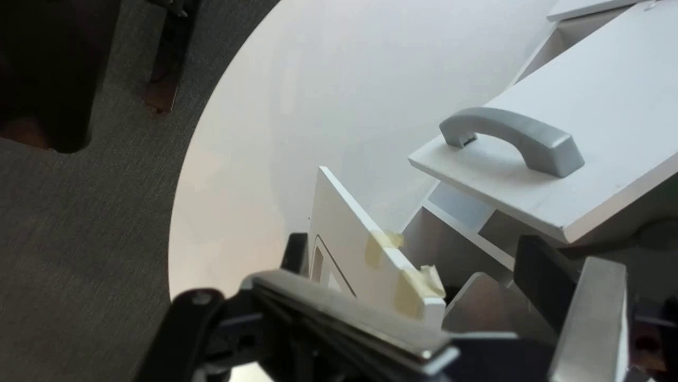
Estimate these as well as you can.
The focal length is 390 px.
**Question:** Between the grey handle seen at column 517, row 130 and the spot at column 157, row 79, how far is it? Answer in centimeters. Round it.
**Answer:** About 108 cm

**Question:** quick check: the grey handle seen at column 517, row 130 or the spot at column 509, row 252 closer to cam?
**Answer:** The grey handle seen at column 517, row 130

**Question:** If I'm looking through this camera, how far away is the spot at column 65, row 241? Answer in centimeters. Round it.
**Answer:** About 118 cm

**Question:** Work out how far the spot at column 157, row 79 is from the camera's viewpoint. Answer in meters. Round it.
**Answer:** About 1.06 m

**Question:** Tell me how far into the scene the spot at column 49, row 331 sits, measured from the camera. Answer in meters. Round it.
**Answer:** About 1.25 m

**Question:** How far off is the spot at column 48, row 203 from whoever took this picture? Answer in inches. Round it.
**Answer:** About 45 in

